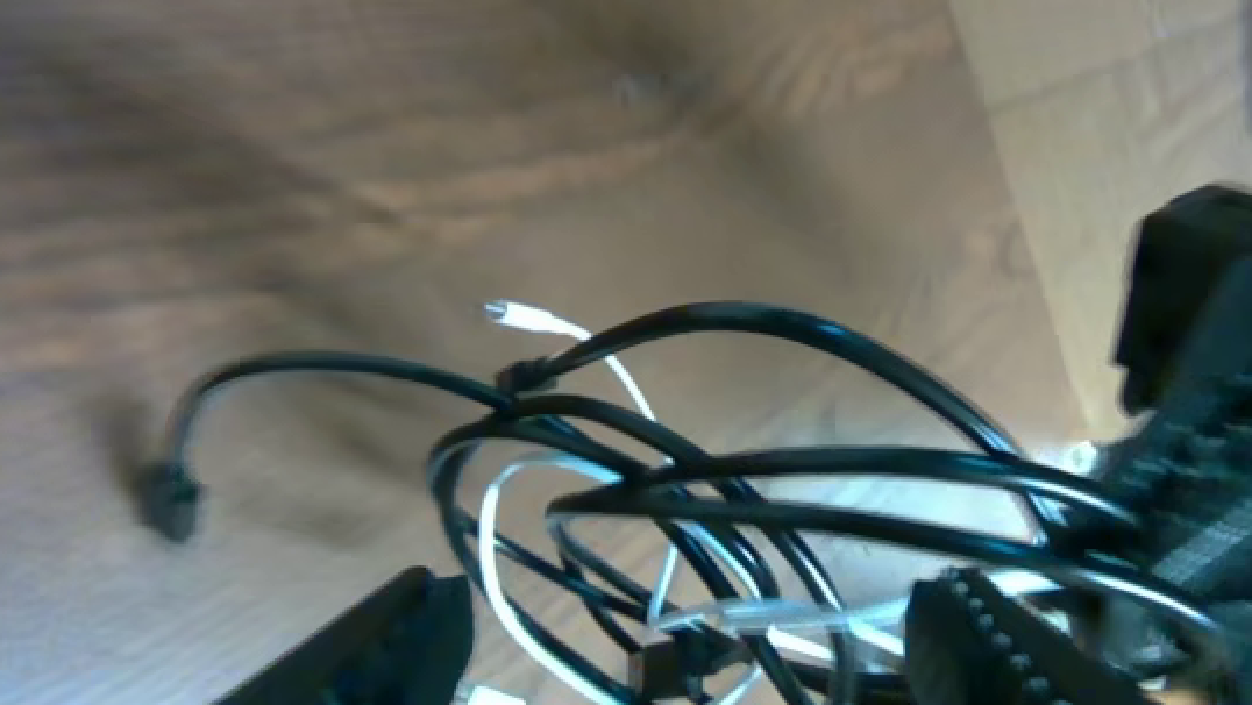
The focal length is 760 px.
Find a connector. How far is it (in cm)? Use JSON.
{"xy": [166, 487], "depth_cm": 23.3}
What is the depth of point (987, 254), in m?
0.76
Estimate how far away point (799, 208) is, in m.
0.52
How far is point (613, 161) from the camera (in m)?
0.40
